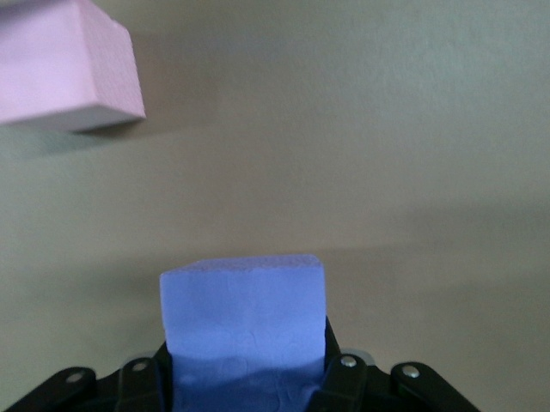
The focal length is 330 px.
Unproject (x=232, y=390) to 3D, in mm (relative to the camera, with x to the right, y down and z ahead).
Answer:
(-16, 64, 116)

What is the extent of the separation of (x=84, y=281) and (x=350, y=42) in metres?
0.259

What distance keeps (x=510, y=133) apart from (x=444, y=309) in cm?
13.0

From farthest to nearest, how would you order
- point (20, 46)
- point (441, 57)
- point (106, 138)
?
point (106, 138), point (441, 57), point (20, 46)

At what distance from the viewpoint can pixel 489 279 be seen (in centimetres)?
23.4

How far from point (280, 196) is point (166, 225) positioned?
8.6 centimetres

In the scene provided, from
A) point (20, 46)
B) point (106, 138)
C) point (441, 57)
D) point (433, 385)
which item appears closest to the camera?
point (433, 385)

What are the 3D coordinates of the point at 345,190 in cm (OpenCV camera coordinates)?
(4.7, -1.1, 23.2)

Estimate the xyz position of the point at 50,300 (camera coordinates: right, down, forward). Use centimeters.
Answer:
(-17.7, 7.3, 25.7)

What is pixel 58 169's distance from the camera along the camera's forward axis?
9.56 inches

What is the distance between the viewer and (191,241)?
24.2 centimetres

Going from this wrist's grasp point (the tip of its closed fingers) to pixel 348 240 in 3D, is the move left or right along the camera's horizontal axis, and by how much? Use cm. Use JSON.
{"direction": "right", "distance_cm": 6.2}

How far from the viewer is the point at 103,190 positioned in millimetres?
243

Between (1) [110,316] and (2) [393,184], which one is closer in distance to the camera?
(2) [393,184]

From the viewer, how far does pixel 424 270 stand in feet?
0.775

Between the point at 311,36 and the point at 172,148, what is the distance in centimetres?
12.3

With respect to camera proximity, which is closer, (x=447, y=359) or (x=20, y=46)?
(x=20, y=46)

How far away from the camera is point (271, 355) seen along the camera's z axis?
11.6 centimetres

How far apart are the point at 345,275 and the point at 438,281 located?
0.217 ft

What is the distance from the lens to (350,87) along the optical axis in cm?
22.3

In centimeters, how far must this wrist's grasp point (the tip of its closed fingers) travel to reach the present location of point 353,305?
10.3

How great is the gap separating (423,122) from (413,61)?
4.0 cm

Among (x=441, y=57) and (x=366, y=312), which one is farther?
(x=366, y=312)

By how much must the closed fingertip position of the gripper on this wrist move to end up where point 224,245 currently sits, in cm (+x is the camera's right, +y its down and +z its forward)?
(-2.7, -3.2, 7.8)

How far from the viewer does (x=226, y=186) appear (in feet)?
0.774

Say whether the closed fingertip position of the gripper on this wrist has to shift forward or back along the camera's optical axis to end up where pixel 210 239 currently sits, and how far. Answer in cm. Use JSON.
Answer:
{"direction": "forward", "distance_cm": 7.7}

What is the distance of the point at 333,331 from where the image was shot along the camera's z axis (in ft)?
0.807
